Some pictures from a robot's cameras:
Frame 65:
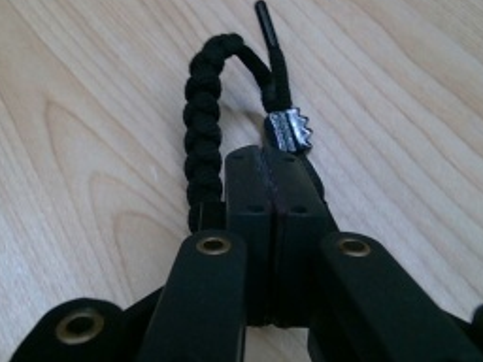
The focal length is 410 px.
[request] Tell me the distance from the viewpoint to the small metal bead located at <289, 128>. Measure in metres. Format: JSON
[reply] {"estimate_m": 0.113}
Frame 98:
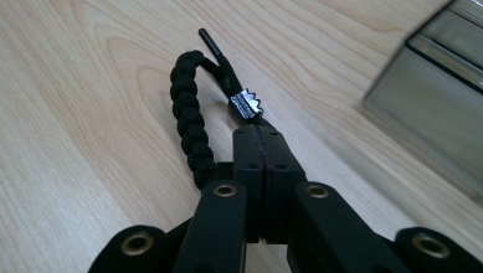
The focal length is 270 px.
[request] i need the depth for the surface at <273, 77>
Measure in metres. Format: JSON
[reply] {"estimate_m": 0.140}
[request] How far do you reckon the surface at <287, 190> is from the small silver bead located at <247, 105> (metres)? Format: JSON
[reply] {"estimate_m": 0.042}
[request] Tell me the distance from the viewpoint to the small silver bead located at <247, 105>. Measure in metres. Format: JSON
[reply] {"estimate_m": 0.106}
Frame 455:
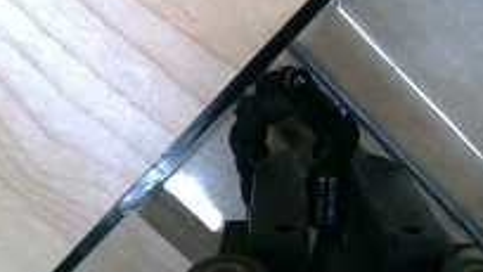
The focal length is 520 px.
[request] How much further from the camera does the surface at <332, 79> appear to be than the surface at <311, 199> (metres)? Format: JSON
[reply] {"estimate_m": 0.023}
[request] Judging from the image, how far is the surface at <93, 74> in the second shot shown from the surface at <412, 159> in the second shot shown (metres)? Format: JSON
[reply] {"estimate_m": 0.158}
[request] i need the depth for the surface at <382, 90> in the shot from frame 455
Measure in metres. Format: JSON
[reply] {"estimate_m": 0.116}
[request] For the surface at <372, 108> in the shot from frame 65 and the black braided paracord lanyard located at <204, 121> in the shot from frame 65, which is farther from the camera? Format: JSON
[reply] {"estimate": "surface at <372, 108> in the shot from frame 65"}
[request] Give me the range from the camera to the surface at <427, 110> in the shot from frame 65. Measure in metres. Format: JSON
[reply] {"estimate_m": 0.137}
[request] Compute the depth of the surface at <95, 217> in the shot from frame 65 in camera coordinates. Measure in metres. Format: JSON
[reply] {"estimate_m": 0.115}
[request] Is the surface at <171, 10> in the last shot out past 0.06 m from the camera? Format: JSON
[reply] {"estimate": true}
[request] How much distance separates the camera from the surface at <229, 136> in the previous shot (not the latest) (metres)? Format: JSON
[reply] {"estimate_m": 0.116}
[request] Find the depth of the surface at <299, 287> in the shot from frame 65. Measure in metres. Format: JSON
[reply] {"estimate_m": 0.079}
